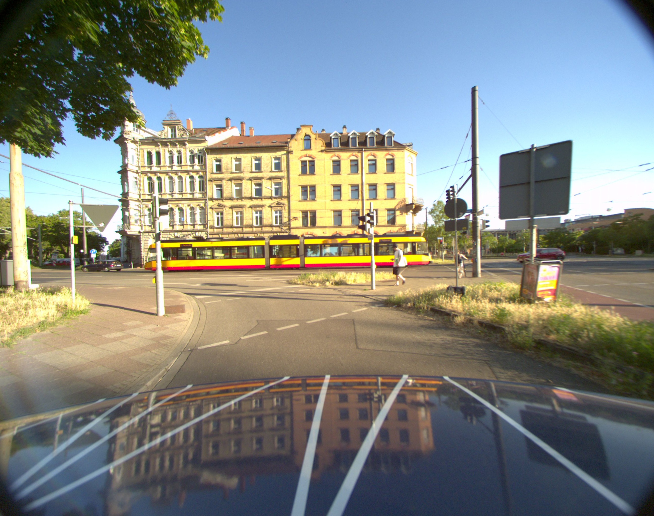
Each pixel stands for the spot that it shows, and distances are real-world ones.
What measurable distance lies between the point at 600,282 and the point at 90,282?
1144 inches

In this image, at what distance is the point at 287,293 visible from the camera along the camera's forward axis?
9916 millimetres

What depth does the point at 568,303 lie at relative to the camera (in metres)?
6.04

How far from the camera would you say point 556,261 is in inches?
1025

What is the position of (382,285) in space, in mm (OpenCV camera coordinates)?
(2622, 1184, 11010)

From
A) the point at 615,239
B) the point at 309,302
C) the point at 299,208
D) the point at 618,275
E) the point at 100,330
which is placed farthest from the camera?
the point at 615,239

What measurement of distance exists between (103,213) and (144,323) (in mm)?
3136

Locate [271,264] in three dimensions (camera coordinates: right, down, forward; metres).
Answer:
(-5.61, 0.35, 22.58)

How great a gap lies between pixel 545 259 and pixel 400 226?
1601cm

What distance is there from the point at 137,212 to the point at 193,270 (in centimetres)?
1577

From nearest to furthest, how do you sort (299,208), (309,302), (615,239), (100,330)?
(100,330) < (309,302) < (299,208) < (615,239)

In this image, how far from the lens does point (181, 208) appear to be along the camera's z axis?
30.7m

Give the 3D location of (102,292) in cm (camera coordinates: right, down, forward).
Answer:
(-1060, 148, 1076)

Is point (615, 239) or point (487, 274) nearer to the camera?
point (487, 274)

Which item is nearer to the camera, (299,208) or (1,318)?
(1,318)

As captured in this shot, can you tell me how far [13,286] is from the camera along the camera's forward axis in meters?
10.3

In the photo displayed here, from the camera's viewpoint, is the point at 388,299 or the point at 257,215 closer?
the point at 388,299

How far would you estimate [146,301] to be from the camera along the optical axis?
8.30 metres

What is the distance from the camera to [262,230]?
30.5 metres

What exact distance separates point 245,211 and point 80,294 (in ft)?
72.5

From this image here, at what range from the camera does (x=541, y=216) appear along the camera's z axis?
211 inches

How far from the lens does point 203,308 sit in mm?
7709

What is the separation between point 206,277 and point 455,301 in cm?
1730
